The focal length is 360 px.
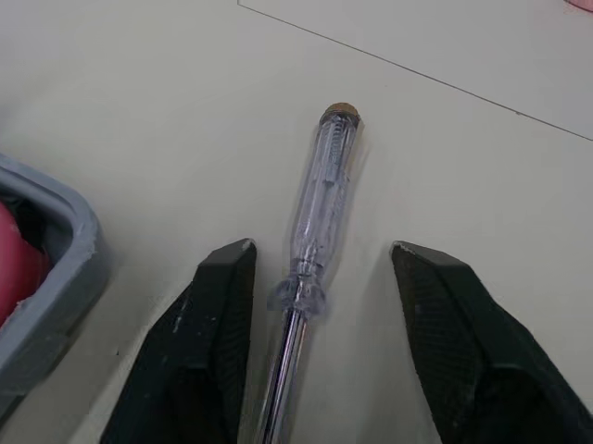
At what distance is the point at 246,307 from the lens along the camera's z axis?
0.09 m

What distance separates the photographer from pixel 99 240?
0.08 meters

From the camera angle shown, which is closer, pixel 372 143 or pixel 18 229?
pixel 18 229

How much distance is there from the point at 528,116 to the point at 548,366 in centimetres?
11.9

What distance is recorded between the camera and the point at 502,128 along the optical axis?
0.14 m

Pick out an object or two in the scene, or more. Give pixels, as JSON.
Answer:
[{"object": "clear-handled screwdriver", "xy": [325, 185]}]

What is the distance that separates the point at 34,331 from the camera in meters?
0.07

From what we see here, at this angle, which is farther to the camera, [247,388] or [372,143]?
[372,143]

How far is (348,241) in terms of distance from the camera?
0.346 feet

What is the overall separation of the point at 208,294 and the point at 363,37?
13.6cm

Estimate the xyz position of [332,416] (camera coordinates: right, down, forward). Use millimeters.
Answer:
(8, 44, 83)

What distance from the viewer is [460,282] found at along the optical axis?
72mm

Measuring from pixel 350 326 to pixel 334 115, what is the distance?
7.2 centimetres

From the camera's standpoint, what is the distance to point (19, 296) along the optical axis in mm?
76

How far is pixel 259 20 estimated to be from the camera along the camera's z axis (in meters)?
0.16

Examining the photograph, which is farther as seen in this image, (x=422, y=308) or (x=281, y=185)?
(x=281, y=185)

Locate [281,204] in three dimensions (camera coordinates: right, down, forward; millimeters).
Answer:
(-5, -6, 110)

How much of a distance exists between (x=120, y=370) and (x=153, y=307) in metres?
0.02
